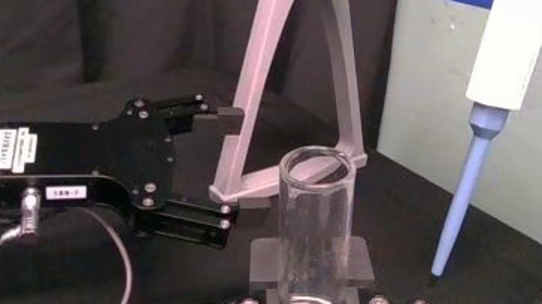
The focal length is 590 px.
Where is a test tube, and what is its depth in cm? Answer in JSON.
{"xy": [315, 173], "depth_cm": 13.8}
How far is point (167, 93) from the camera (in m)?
0.78
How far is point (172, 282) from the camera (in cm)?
41.7
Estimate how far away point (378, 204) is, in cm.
52.8
